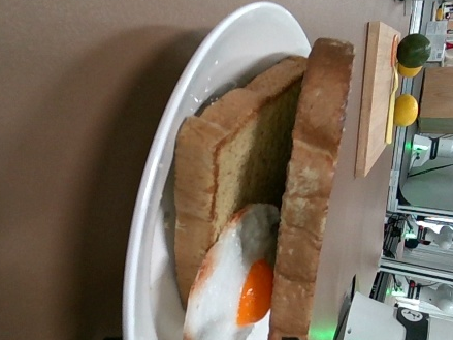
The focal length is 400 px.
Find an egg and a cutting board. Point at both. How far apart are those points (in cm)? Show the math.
Egg: pixel (229, 298), depth ≈ 17.6 cm
Cutting board: pixel (379, 70), depth ≈ 64.2 cm
Gap in the image plane ≈ 35.4 cm
Depth gap = 64.2 − 17.6 = 46.6 cm
Total distance = √(gap in the image plane² + depth gap²) = √(35.4² + 46.6²) = 58.5 cm
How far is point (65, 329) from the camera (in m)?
0.139
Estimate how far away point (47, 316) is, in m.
0.131
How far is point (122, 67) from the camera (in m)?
0.146
